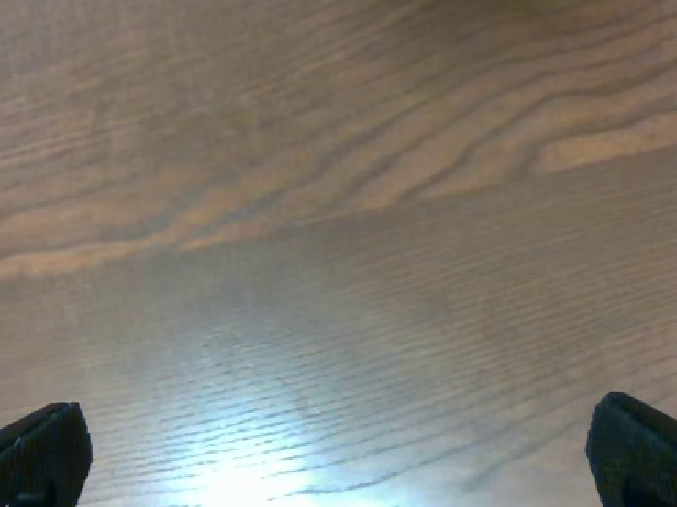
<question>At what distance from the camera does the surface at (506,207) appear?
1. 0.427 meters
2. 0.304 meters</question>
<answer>2</answer>
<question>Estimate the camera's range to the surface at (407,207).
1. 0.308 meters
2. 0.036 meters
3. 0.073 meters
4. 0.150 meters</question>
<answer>1</answer>
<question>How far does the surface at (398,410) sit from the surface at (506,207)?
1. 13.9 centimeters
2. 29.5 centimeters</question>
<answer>1</answer>
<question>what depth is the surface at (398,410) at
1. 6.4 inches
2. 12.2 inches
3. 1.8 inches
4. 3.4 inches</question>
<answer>2</answer>
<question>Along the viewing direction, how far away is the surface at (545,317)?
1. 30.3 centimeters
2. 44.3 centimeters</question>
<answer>1</answer>
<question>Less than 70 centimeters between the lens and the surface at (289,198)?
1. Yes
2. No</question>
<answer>1</answer>
